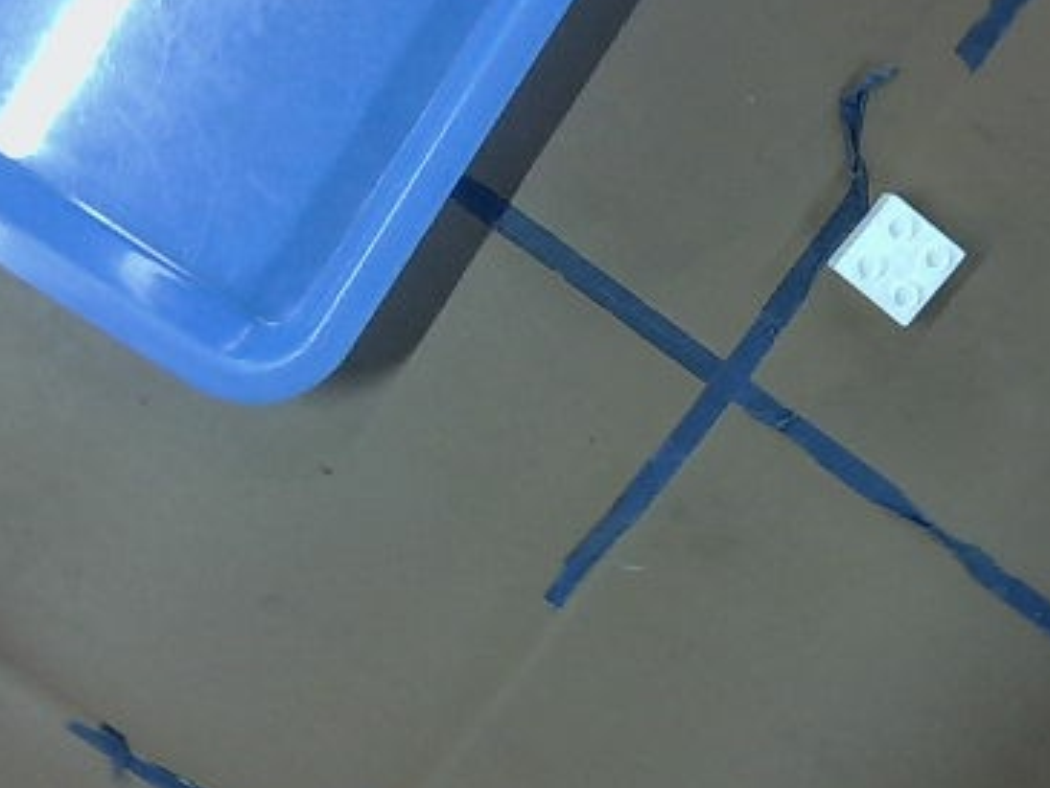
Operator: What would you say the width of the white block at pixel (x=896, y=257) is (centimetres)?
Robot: 3.4 centimetres
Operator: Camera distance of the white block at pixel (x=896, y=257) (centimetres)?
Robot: 44.1 centimetres
